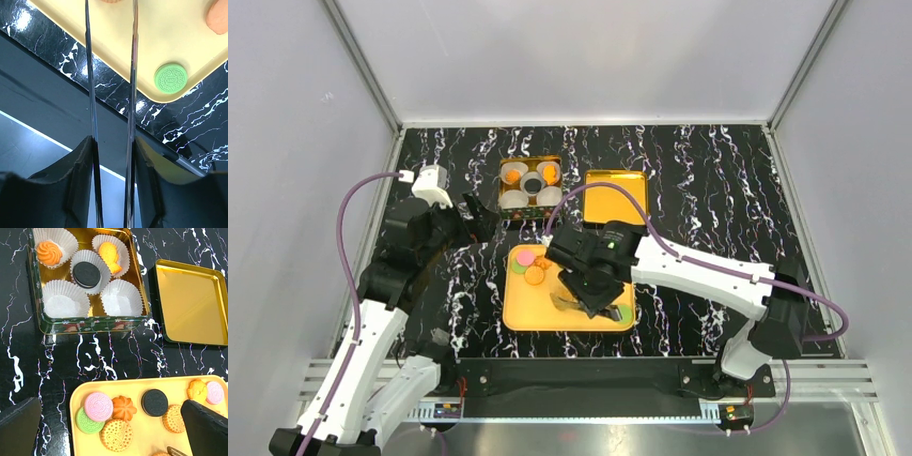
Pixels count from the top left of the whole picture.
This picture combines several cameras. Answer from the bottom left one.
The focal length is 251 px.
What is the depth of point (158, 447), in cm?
40.5
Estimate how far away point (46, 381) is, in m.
0.368
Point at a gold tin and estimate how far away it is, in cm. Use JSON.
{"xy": [88, 327], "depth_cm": 38.8}
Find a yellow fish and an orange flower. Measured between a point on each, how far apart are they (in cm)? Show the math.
Yellow fish: at (196, 388), depth ≈ 44.4 cm
Orange flower: at (125, 408), depth ≈ 38.8 cm
Offset across the image ≈ 13.1 cm
Depth offset = 44.4 - 38.8 = 5.6 cm
Total distance = √(offset across the image² + depth offset²) = √(13.1² + 5.6²) = 14.2 cm
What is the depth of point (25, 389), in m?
0.355
